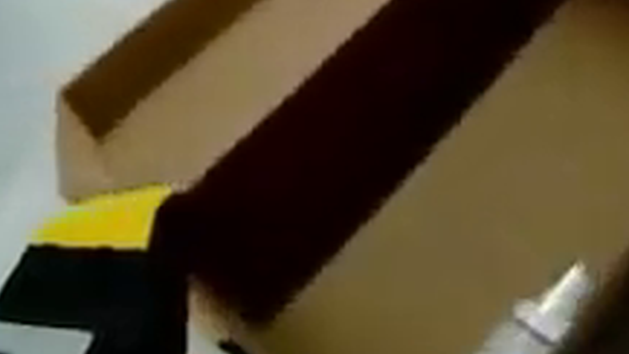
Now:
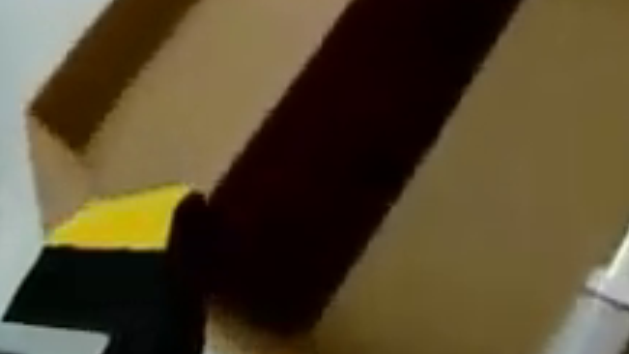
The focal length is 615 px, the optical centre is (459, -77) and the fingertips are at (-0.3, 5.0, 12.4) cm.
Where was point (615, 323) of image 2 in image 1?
out of view
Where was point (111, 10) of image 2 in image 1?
[141, 29]
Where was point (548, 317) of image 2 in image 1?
[477, 341]
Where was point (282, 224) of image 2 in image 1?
[262, 221]
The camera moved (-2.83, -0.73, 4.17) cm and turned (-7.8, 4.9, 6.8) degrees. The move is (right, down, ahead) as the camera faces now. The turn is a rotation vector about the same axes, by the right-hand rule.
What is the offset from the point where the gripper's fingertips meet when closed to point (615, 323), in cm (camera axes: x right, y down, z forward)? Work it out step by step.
In image 1: out of view, so can't triangulate
Estimated depth: about 19.2 cm
Right of the camera: about 5.9 cm
Down from the camera: about 15.2 cm
From the fingertips = (right, down, depth) - fingertips = (5.9, 15.2, 19.2) - (-0.3, 5.0, 12.4) = (6.2, 10.2, 6.8) cm
Is that point where the fingertips would close? no
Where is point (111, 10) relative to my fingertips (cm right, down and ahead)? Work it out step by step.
In image 1: (141, 29)
Lens distortion: too large to triangulate
Estimated depth: about 30.1 cm
Right of the camera: about -19.4 cm
Down from the camera: about 4.8 cm
From the fingertips = (right, down, depth) - fingertips = (-19.4, 4.8, 30.1) - (-0.3, 5.0, 12.4) = (-19.1, -0.2, 17.7) cm
Is that point where the fingertips would close? no
